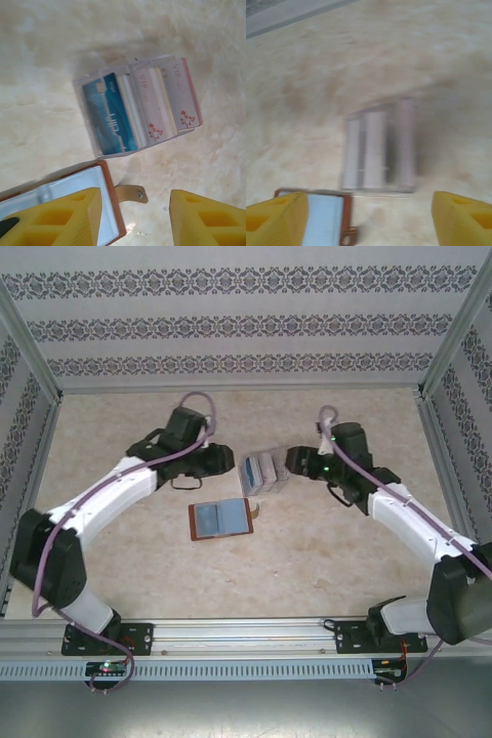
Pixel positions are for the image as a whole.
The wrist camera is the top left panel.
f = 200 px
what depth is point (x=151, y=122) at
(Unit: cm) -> 22.6 centimetres
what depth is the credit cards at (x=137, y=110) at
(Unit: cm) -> 23.0 centimetres
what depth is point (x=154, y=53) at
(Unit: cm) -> 32.2 centimetres
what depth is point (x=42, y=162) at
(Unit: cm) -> 23.2 centimetres
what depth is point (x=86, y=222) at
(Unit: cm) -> 6.9 centimetres
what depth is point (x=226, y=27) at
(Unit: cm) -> 42.0 centimetres
